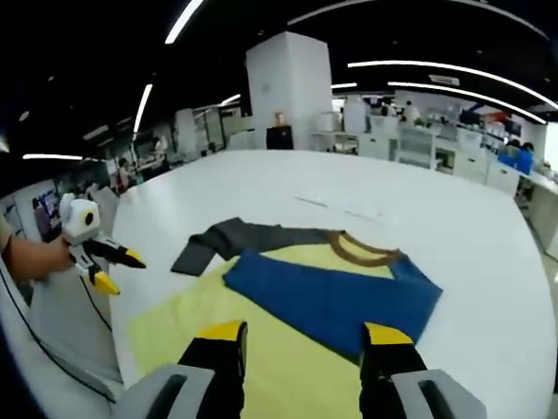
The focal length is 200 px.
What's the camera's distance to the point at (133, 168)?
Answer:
roughly 171 inches
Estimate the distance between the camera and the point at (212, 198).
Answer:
roughly 27 inches
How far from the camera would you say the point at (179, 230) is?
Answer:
roughly 20 inches
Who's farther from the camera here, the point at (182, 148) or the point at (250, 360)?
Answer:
the point at (182, 148)
